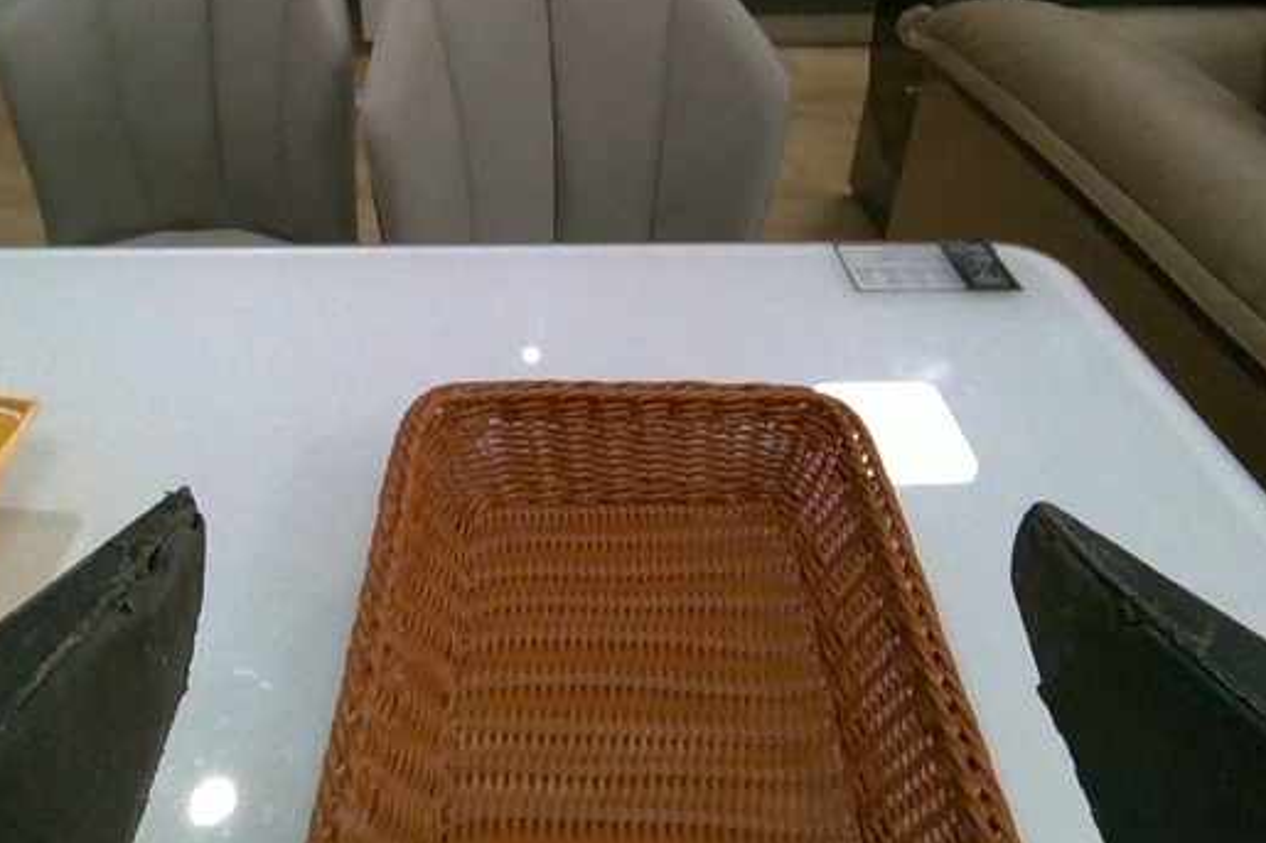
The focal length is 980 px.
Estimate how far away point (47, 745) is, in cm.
7.2
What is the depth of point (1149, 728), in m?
0.081
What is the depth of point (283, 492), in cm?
56.2
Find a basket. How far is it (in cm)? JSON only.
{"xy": [652, 654], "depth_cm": 47.6}
